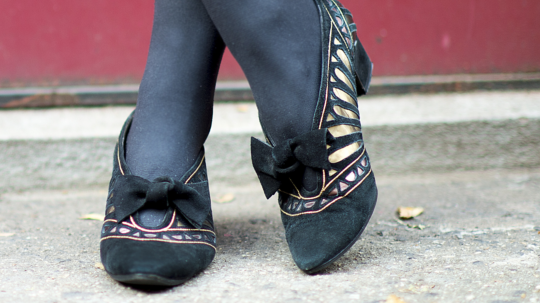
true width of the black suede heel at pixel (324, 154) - 8.6 cm.
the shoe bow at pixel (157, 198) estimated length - 6.9 cm.
